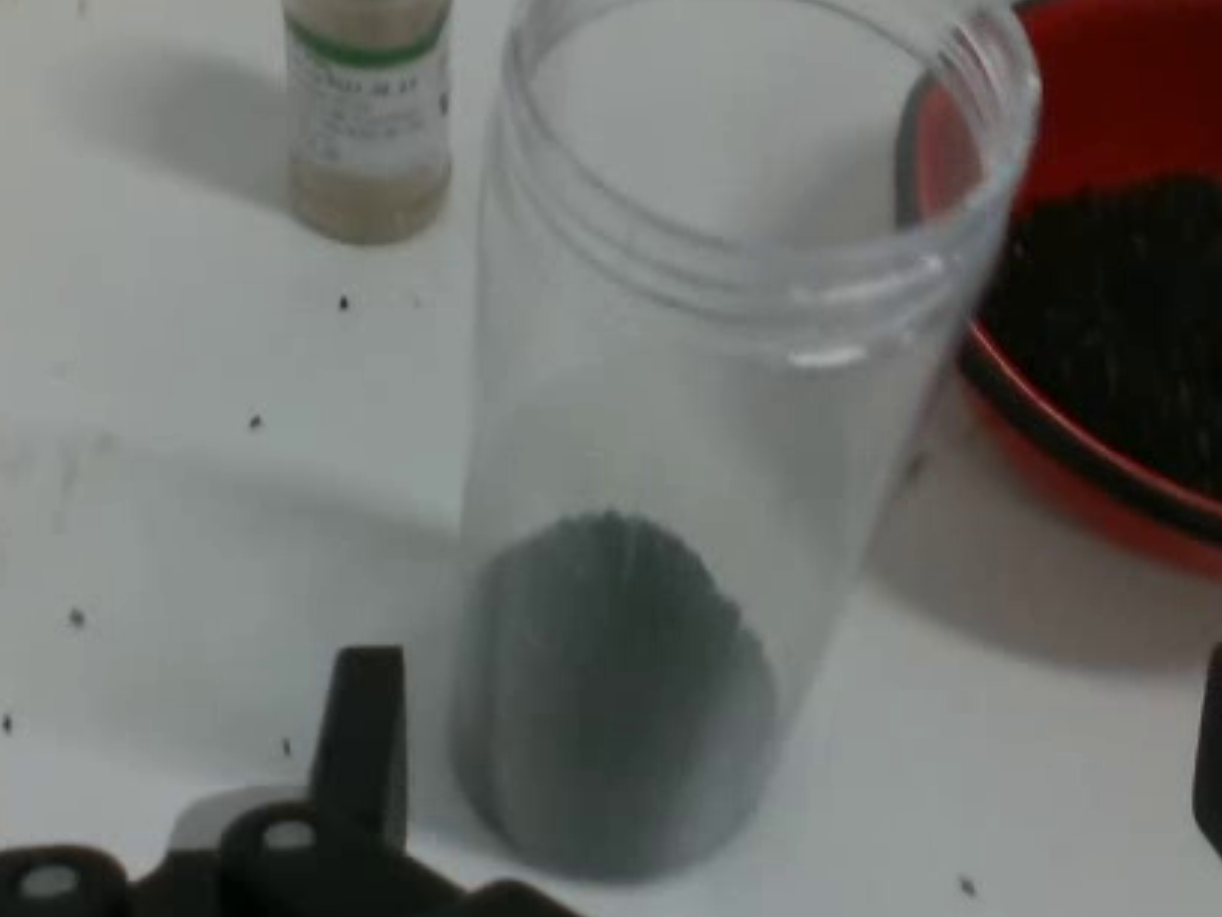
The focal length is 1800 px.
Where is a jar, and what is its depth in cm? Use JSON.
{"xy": [718, 333], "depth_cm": 19.9}
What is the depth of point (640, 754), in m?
0.29
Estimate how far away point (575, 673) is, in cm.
27.2
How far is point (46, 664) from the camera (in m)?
0.35
